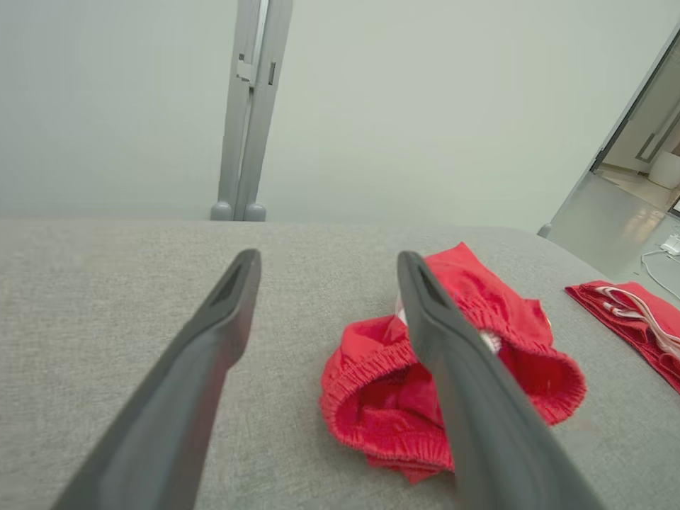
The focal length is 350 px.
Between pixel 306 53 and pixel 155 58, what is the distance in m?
0.23

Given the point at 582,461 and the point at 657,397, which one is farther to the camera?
the point at 657,397

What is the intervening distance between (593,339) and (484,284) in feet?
0.83

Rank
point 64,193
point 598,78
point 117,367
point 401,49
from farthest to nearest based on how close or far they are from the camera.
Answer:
point 598,78 > point 401,49 > point 64,193 > point 117,367

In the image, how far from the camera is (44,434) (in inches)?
6.07

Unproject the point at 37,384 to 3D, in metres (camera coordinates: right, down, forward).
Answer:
(-0.159, 0.069, 0.170)

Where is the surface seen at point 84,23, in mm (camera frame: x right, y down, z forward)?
(-337, -306, 416)

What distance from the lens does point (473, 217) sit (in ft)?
3.20

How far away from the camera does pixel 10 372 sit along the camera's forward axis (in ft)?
0.56

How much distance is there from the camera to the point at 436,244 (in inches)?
17.90

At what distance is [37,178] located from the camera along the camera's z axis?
49.7cm

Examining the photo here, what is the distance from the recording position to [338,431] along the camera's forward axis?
6.67 inches

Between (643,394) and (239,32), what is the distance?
0.65 m

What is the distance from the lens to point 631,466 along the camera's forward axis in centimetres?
25.0

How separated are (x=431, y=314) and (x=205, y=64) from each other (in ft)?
1.86

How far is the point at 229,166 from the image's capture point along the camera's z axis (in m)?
0.62

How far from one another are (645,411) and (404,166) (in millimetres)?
585

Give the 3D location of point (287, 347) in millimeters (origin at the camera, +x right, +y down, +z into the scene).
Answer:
(-36, 64, 240)

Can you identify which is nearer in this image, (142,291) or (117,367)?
(117,367)

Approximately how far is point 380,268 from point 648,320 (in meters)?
0.30

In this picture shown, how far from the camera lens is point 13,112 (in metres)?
0.44

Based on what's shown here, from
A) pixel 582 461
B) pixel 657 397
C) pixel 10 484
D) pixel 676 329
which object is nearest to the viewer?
pixel 10 484

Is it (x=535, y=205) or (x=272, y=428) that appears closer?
(x=272, y=428)
